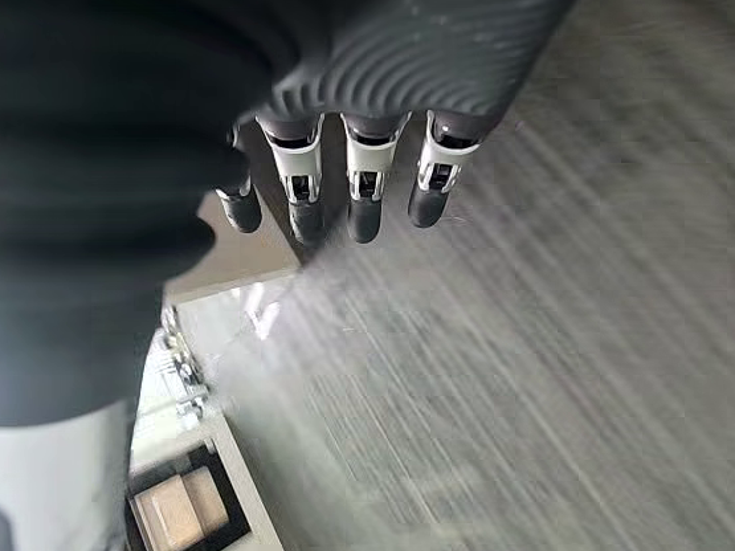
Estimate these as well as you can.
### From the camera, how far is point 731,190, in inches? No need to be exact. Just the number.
22

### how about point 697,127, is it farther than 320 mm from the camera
Yep

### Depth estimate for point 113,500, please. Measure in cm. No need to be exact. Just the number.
6

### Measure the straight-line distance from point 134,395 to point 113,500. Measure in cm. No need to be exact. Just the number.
2

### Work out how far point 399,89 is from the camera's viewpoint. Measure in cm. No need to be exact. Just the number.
10

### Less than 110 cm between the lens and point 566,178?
Yep

